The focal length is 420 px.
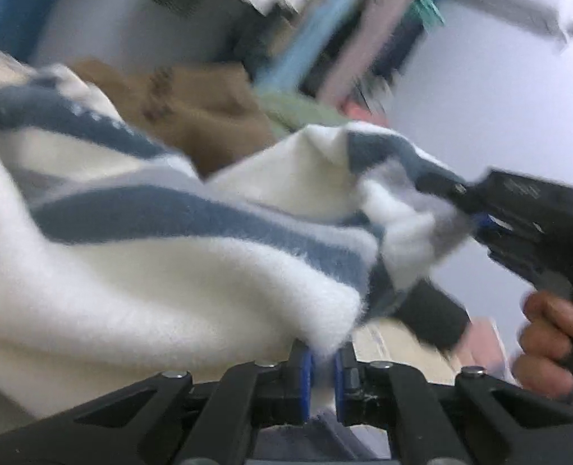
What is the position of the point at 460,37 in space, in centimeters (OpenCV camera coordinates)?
(105.1, -123.0, 227.5)

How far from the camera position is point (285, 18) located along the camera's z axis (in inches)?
67.07

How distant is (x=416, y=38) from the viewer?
2.154 meters

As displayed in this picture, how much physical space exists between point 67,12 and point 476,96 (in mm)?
2457

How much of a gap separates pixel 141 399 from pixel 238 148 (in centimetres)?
59.2

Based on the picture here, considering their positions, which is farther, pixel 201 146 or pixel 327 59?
pixel 327 59

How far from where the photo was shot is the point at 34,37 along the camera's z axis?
2.002 metres

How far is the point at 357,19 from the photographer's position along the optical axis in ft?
6.270

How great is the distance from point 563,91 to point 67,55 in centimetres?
284.1

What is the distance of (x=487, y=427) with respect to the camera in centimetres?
6.9

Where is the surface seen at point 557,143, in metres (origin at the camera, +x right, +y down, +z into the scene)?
(1.308, -0.456, 1.732)

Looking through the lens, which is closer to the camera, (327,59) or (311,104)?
(311,104)

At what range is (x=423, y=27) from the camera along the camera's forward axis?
2130mm

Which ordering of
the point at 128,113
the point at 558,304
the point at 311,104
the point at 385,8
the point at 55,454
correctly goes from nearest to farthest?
the point at 55,454, the point at 558,304, the point at 128,113, the point at 311,104, the point at 385,8

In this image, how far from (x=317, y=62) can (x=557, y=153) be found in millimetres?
1260

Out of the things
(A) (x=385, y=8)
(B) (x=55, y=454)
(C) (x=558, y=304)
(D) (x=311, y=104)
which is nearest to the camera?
(B) (x=55, y=454)

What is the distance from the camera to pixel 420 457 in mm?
59

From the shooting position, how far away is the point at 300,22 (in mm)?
1701

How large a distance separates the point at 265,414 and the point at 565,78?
2.361m

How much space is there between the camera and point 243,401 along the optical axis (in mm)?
85

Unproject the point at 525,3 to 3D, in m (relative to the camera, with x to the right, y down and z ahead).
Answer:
(1.313, -1.333, 1.859)

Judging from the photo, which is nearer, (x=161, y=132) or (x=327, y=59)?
(x=161, y=132)

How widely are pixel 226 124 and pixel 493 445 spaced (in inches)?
24.68
